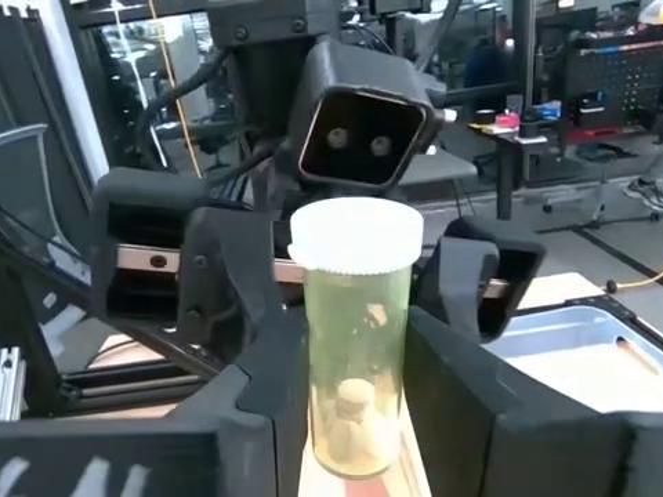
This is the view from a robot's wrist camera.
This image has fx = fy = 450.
Between the medicine bottle @ (352, 344) and pixel (506, 176), which is nearer the lens?
medicine bottle @ (352, 344)
What's the length of the vector from the medicine bottle @ (352, 344) to pixel (520, 258)? [centimetres] Leave out the unit.
12.0
Distance of pixel (384, 388) from the lens? [centimetres] Leave out the unit.
10.0
Say the depth of pixel (520, 243). [centimetres] Leave out the unit.
18.5
How much farther than pixel (431, 269) is pixel (520, 258) from the camera? [centimetres] Leave out the unit.
3.9
depth of pixel (357, 280)
[centimetres] Leave out the unit.
8.8
How far back from the lens is pixel (11, 305)? [centimetres] Leave out the unit.
46.7
Next, the distance between pixel (384, 388) and pixel (506, 176). [centimetres] Leave out the unit.
251.7
